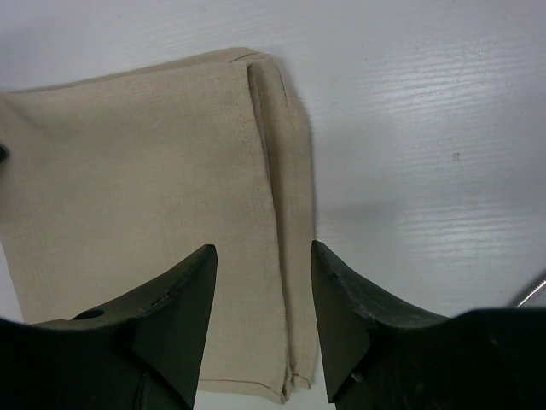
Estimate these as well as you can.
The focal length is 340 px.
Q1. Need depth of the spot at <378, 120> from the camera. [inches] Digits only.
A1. 7.8

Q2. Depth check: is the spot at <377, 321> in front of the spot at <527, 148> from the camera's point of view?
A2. yes

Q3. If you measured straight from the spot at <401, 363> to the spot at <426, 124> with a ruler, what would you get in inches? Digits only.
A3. 6.8

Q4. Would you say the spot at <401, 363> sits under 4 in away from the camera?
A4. yes

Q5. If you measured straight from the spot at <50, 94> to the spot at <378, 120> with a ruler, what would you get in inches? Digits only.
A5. 9.3

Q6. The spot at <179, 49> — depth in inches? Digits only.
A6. 8.6

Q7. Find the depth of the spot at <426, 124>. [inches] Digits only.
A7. 7.6

